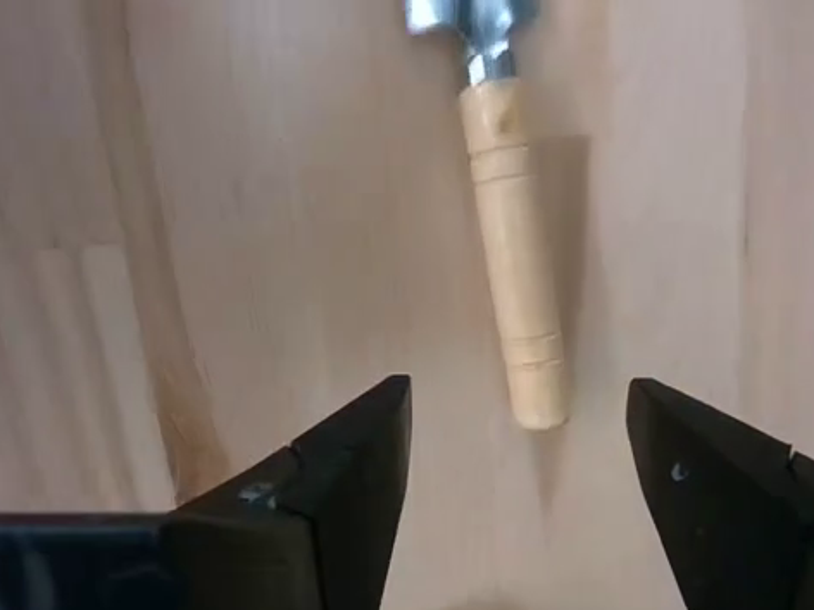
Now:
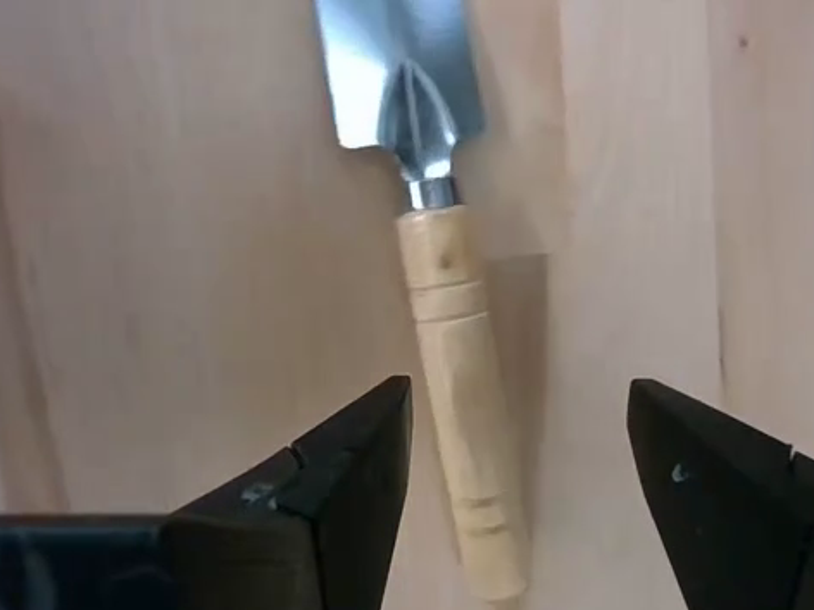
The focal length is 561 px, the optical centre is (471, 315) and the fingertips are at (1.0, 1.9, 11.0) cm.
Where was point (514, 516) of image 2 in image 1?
[556, 353]
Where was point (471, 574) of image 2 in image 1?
[516, 404]
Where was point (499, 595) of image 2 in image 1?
[540, 424]
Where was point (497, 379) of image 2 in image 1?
[543, 236]
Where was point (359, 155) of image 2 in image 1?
[426, 42]
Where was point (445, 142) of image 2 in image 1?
[503, 20]
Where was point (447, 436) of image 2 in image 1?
[498, 283]
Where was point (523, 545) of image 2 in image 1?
[562, 382]
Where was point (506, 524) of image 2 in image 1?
[548, 360]
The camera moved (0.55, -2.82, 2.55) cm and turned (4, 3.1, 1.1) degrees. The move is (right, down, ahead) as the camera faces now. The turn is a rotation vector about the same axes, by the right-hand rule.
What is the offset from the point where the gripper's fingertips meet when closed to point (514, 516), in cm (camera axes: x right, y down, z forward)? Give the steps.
Same point in image 1: (556, 353)
Lens distortion: small
With the camera's turn undone = (556, 353) rotated by (-4, -3.1, -1.1) degrees = (527, 391)
Disparity in y = 391 - 516 = -125 px
Pixels from centre = 391 - 315 = 76 px
Depth = (focal length · move down - pixels from centre · move ahead) / disparity = (561 · (-2.82) - 76 · 2.55) / (-125) = (-1582.02 - 193.8) / (-125) = -1775.82 / (-125) = 14.2 cm
Right of the camera = (x - centre x) · depth / focal length = (514 - 471) · 14.2 / 561 = 1.1 cm
Down from the camera = (y - centre y) · depth / focal length = (516 - 315) · 14.2 / 561 = 5.1 cm
From the fingertips = (right, down, depth) - fingertips = (1.1, 5.1, 14.2) - (1.0, 1.9, 11.0) = (0.1, 3.2, 3.2) cm
If I closed now, would that point be between the fingertips? no
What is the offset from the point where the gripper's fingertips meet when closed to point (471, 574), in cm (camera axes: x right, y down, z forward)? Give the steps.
Same point in image 1: (516, 404)
Lens distortion: small
With the camera's turn undone = (516, 404) rotated by (-4, -3.1, -1.1) degrees = (488, 444)
Disparity in y = 444 - 574 = -130 px
Pixels from centre = 444 - 315 = 129 px
Depth = (focal length · move down - pixels from centre · move ahead) / disparity = (561 · (-2.82) - 129 · 2.55) / (-130) = (-1582.02 - 328.95) / (-130) = -1910.97 / (-130) = 14.7 cm
Right of the camera = (x - centre x) · depth / focal length = (471 - 471) · 14.7 / 561 = 0.0 cm
Down from the camera = (y - centre y) · depth / focal length = (574 - 315) · 14.7 / 561 = 6.8 cm
From the fingertips = (right, down, depth) - fingertips = (0.0, 6.8, 14.7) - (1.0, 1.9, 11.0) = (-1.0, 4.9, 3.7) cm
If I closed now, would that point be between the fingertips? no
